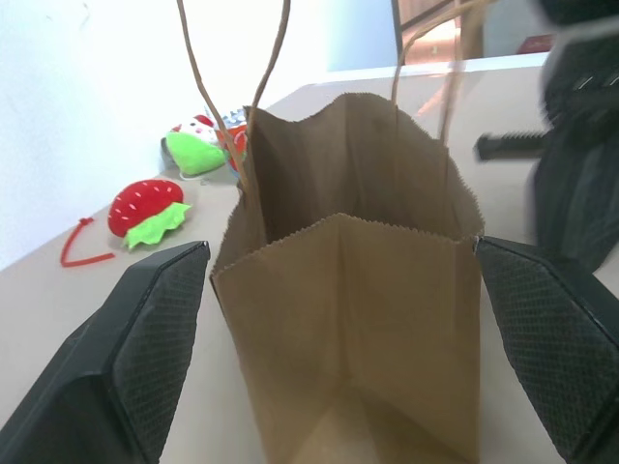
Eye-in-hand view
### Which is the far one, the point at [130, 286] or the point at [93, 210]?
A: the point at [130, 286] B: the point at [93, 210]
B

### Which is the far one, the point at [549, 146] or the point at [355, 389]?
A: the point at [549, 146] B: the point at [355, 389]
B

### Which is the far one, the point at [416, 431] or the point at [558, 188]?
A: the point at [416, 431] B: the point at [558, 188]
A

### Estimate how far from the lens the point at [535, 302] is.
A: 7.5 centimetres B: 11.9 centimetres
A

